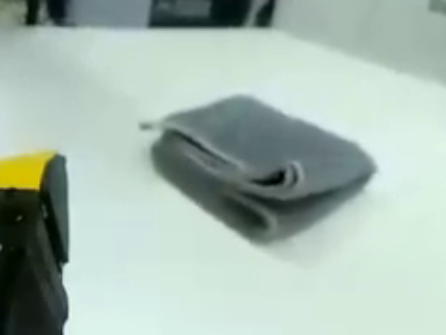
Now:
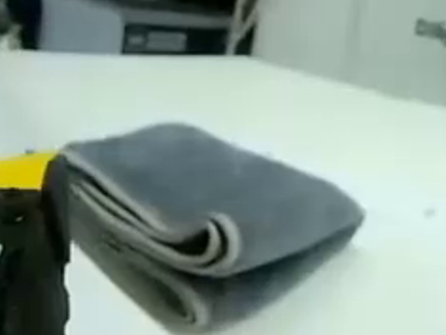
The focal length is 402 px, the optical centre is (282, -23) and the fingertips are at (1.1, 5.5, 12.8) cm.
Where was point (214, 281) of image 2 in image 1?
[281, 205]
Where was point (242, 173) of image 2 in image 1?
[295, 133]
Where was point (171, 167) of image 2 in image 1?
[246, 129]
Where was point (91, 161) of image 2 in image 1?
[189, 127]
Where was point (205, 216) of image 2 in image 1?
[279, 163]
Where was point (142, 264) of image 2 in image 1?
[230, 194]
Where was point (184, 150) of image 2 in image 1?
[253, 117]
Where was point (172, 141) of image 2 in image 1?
[245, 110]
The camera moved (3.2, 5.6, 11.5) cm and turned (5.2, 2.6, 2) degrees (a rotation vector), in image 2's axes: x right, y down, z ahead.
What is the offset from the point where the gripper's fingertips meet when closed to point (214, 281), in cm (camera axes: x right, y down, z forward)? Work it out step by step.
In image 1: (281, 205)
Lens distortion: too large to triangulate
Depth by eye ~ 18.1 cm
Right of the camera ~ -3.9 cm
Down from the camera ~ 17.6 cm
From the fingertips = (right, down, depth) - fingertips = (-3.9, 17.6, 18.1) - (1.1, 5.5, 12.8) = (-5.0, 12.1, 5.3) cm
If I closed now, would that point be between the fingertips? no
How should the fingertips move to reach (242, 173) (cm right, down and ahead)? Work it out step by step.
In image 1: (295, 133)
Lens distortion: too large to triangulate
Depth by eye ~ 28.4 cm
Right of the camera ~ -3.1 cm
Down from the camera ~ 15.1 cm
From the fingertips = (right, down, depth) - fingertips = (-3.1, 15.1, 28.4) - (1.1, 5.5, 12.8) = (-4.2, 9.6, 15.6) cm
If I closed now, would that point be between the fingertips? no
